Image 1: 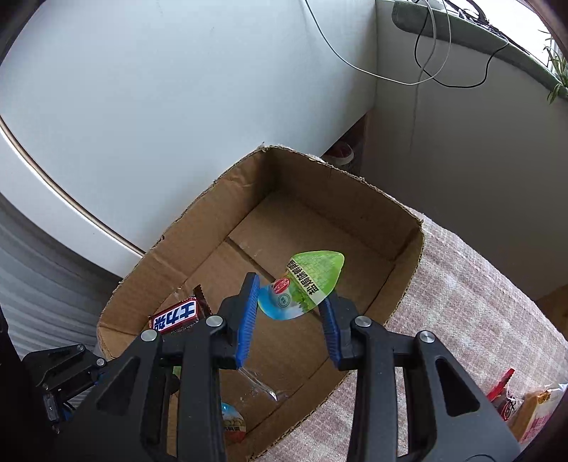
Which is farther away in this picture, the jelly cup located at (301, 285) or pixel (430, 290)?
The more distant is pixel (430, 290).

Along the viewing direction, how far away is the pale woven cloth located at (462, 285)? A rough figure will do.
It's 15 cm away.

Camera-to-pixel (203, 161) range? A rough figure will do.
Roughly 24 cm from the viewpoint.

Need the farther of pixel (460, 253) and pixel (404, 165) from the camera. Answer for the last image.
Pixel (404, 165), by depth.

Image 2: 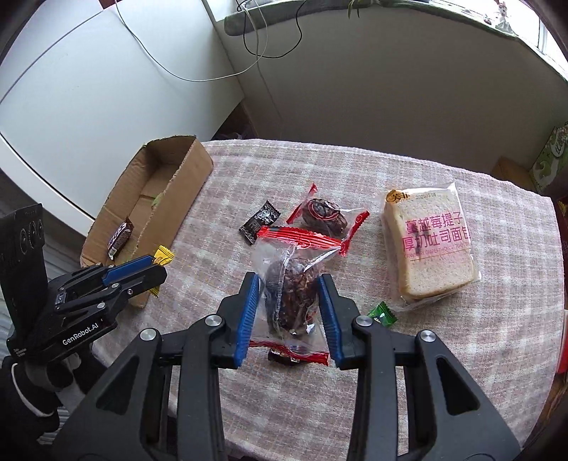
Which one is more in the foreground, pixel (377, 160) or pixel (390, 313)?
pixel (390, 313)

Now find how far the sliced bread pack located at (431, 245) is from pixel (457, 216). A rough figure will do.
Close to 4 cm.

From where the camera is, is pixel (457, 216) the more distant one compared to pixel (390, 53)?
no

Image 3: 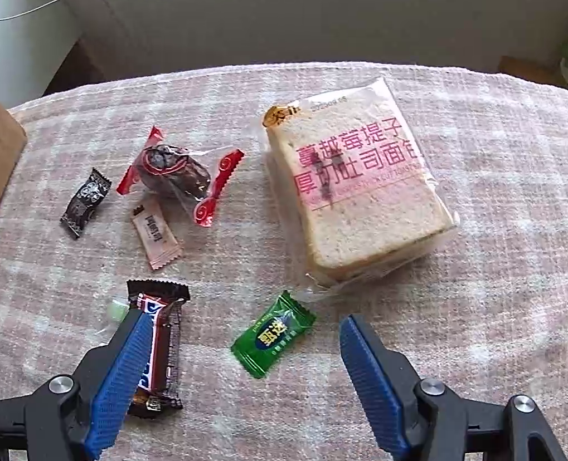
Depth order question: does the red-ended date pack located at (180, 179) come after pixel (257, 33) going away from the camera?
no

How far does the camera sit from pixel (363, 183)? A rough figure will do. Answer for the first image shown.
Looks like 15 cm.

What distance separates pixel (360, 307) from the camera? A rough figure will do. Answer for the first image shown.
Close to 16 cm.

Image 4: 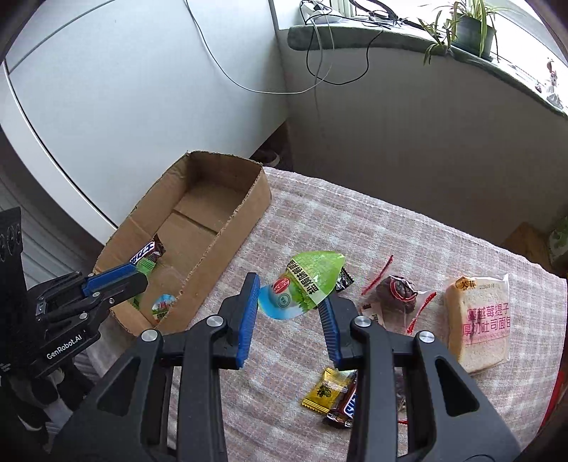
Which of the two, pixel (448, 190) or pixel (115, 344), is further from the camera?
Pixel (448, 190) is the farther one.

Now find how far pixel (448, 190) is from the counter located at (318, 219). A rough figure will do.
Somewhere around 56 cm.

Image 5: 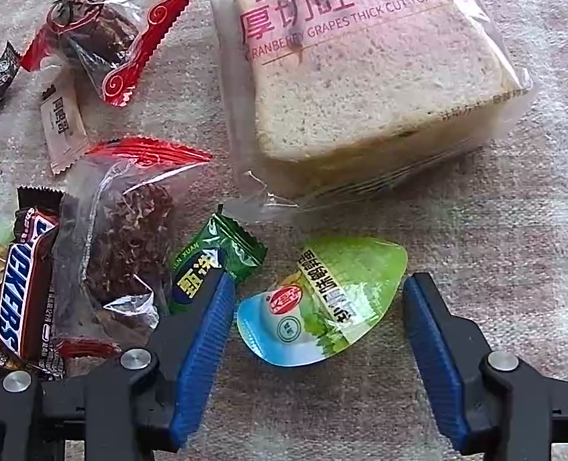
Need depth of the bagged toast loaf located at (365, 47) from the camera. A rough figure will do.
About 11 cm.

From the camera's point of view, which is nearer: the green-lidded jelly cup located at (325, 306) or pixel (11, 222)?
The green-lidded jelly cup located at (325, 306) is closer.

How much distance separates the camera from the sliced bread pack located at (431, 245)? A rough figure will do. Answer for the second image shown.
Depth: 17 cm.

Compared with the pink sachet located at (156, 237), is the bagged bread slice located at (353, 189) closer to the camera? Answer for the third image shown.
yes

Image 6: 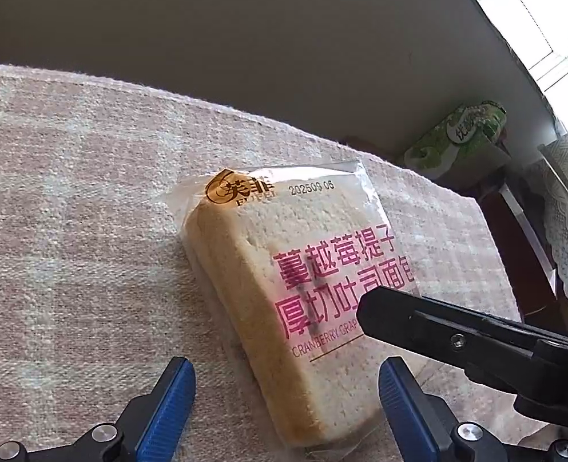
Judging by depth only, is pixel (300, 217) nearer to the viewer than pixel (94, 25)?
yes

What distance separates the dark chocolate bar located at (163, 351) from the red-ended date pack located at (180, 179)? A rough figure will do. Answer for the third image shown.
10 cm

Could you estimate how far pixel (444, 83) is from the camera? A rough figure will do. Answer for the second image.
Estimated at 37 cm.

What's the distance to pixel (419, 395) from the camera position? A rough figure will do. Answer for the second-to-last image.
Its depth is about 11 cm.

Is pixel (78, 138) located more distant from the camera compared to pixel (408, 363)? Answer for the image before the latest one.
yes

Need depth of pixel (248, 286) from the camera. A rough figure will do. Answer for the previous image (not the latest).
About 13 cm.

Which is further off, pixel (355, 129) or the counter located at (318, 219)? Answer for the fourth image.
Looks like pixel (355, 129).

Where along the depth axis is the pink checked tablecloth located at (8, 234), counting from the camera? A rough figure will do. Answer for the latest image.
Maybe 10 cm.

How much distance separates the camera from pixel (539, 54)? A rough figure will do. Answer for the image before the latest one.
I'd say 13 cm.

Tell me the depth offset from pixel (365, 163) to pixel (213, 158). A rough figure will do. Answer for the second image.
8 cm farther.

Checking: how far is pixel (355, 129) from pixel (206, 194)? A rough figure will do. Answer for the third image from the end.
I'd say 48 cm.

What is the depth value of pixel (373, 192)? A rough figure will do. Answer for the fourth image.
Maybe 75 cm.

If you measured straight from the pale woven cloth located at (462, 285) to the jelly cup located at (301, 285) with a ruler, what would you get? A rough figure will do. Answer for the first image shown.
Straight line: 17 cm.

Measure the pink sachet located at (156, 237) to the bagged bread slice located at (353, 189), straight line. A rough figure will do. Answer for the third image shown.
Close to 12 cm.

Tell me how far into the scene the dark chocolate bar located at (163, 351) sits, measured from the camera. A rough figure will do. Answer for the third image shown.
Around 17 cm.

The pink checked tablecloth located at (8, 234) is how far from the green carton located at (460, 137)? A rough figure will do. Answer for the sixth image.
Somewhere around 82 cm.

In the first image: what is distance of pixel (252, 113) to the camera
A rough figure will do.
I'd say 25 cm.

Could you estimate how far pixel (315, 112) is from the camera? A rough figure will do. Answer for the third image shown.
I'd estimate 19 cm.

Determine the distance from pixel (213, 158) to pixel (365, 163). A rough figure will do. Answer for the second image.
They're about 24 cm apart.

